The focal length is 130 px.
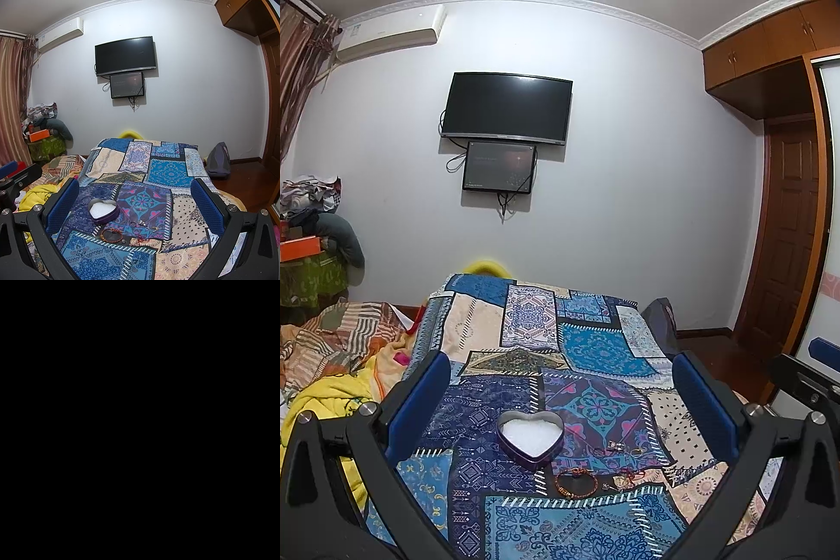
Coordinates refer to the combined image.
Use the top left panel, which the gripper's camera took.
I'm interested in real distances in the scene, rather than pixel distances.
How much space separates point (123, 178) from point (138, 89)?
112.6 centimetres

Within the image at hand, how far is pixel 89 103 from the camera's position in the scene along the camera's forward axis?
63.75 inches

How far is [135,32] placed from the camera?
1.27 metres

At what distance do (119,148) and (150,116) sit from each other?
79.4 centimetres

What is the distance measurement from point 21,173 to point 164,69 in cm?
161.6

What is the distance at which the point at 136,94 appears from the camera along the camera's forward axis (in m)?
1.45

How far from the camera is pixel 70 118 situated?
5.617ft

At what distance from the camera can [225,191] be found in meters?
1.18

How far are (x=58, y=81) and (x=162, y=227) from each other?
6.933 feet

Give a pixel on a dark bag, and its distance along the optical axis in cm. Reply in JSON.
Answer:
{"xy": [218, 161], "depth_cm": 135.9}

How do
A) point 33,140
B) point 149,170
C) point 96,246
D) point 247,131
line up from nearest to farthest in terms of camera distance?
point 96,246, point 149,170, point 33,140, point 247,131

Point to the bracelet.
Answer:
[111,234]

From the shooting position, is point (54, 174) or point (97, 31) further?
point (97, 31)

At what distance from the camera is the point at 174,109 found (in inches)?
59.94

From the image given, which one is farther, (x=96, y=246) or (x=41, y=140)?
(x=41, y=140)

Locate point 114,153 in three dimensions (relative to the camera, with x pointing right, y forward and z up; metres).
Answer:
(-0.167, 0.876, -0.088)

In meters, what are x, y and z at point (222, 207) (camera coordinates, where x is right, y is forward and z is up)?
(0.053, 0.065, -0.042)

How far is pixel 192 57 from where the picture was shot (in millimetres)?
1296

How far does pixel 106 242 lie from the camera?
273mm
